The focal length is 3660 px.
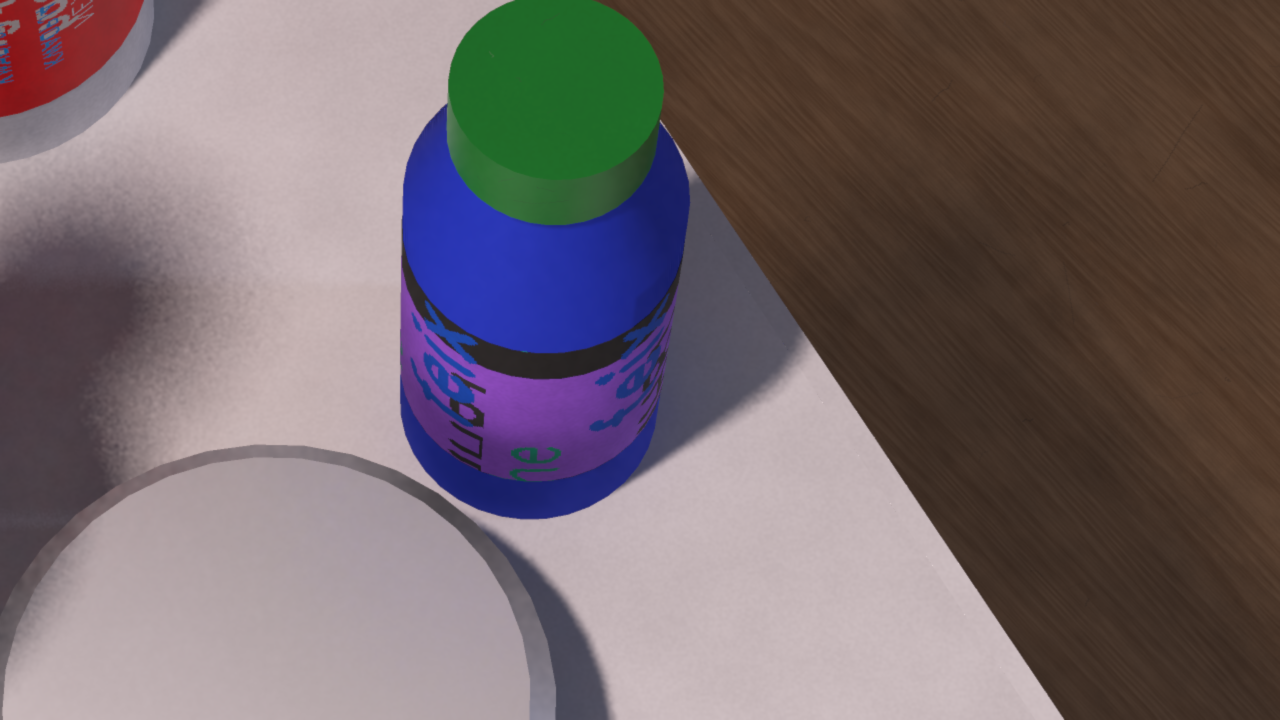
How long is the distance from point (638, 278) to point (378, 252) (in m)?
0.092

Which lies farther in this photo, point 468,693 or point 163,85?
point 163,85

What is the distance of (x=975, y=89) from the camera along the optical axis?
7.115 feet

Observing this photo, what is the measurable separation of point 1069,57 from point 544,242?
5.560 ft

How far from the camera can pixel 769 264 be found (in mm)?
2107

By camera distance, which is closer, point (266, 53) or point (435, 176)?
point (435, 176)

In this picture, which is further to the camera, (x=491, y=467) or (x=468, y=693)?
(x=491, y=467)

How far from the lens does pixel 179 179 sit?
614 millimetres

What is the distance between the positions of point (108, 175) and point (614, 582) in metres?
0.111

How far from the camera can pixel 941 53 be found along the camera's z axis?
2178 millimetres

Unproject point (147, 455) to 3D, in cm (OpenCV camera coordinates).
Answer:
(-7.9, 1.5, 59.1)

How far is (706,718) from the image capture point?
0.577m

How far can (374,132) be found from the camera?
0.620 meters

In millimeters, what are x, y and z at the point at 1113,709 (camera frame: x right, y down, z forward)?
(258, 191, 1999)

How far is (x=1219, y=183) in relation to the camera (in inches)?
84.68

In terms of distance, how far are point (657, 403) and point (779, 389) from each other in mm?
26

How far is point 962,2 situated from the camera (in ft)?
7.202
